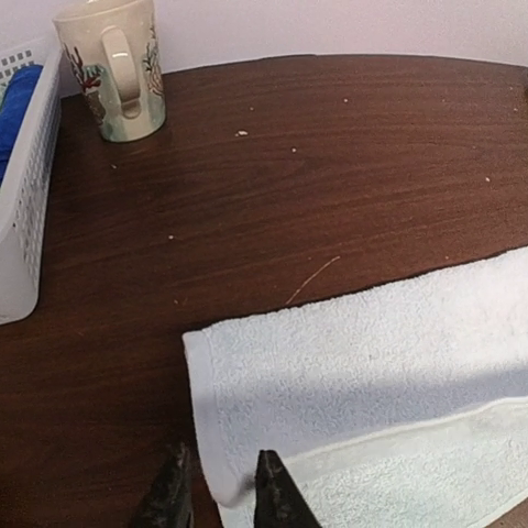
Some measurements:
Suppose a fan blew on the printed mug from the side that faces the centre of the picture. Which way would it get pushed, left or right?

Left.

For the printed mug to stay on its side of the gripper but get farther away, must it move right or left in the camera's view?

Left.

